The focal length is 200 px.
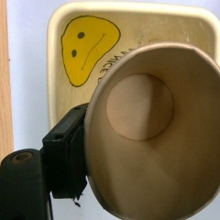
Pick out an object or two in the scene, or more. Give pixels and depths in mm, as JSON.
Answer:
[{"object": "cup", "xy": [159, 131], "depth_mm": 162}]

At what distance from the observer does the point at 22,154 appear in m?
0.074

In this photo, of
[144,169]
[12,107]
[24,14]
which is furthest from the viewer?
[12,107]

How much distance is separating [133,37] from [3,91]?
26.6cm

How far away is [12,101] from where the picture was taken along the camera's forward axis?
0.368 meters

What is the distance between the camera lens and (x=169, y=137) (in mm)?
149

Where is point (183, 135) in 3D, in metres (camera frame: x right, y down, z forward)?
(0.050, 0.017, 0.129)

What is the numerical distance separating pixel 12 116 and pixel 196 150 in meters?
0.345

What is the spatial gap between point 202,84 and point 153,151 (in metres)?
0.071

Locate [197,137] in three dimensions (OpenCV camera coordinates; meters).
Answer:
(0.051, 0.016, 0.109)

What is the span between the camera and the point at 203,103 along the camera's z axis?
0.098m

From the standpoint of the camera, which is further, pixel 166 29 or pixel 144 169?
pixel 166 29

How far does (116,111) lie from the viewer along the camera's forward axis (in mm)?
162

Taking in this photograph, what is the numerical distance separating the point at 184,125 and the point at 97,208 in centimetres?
30.9

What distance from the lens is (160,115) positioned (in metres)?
0.159

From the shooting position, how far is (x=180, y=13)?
0.538ft

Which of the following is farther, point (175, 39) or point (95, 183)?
point (175, 39)

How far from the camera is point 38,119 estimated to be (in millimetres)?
366
